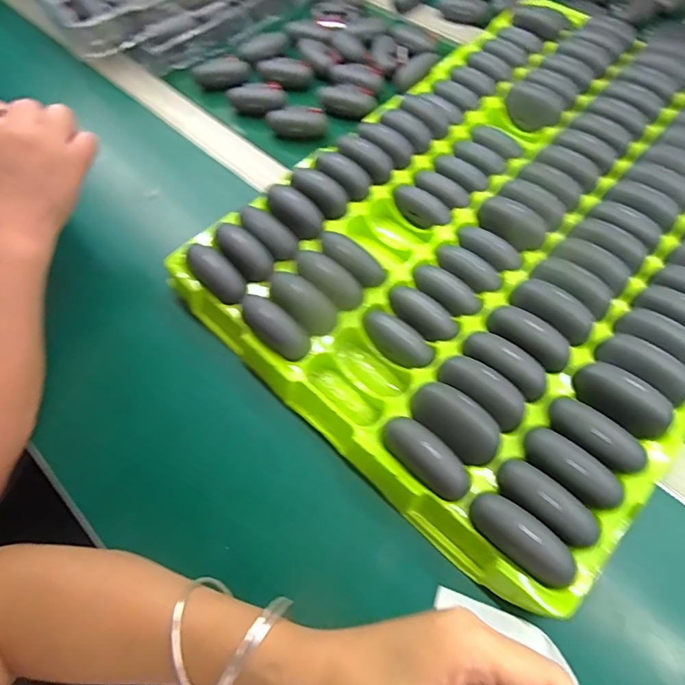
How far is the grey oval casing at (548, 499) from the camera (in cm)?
29.0
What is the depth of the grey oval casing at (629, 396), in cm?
32.8
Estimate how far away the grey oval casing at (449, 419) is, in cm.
32.5
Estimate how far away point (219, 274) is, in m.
0.379
